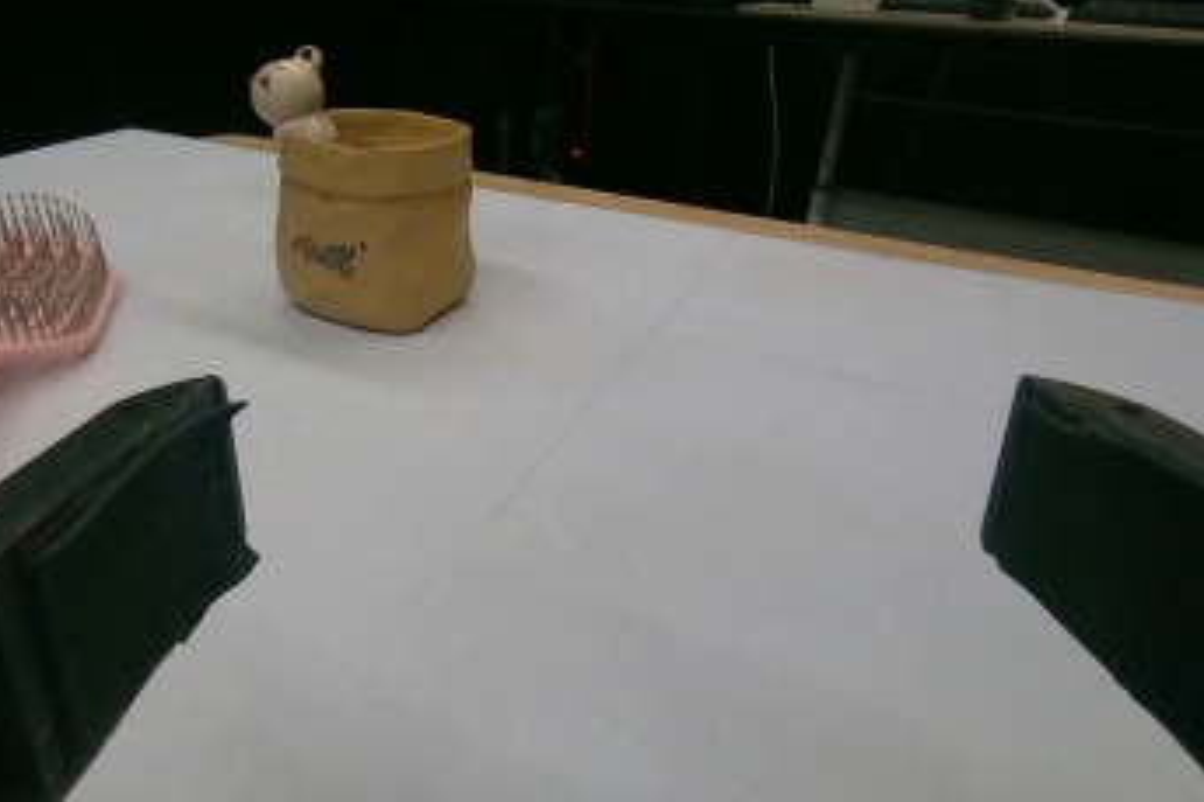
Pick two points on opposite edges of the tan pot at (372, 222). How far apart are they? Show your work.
True size ≈ 8.1 cm
Edges: (277, 202), (471, 172)
Size in the image = sqrt((471 - 277)^2 + (202 - 172)^2) = 196 px
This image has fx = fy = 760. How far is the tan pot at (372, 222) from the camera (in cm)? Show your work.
Distance = focal length * true size / size in the image = 760 * 8.1 / 196 = 31.4 cm
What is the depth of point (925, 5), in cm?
122.4
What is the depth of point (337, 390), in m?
0.279
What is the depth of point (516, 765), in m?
0.154
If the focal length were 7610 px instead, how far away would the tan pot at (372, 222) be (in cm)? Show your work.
Distance = focal length * true size / size in the image = 7610 * 8.1 / 196 = 314.5 cm
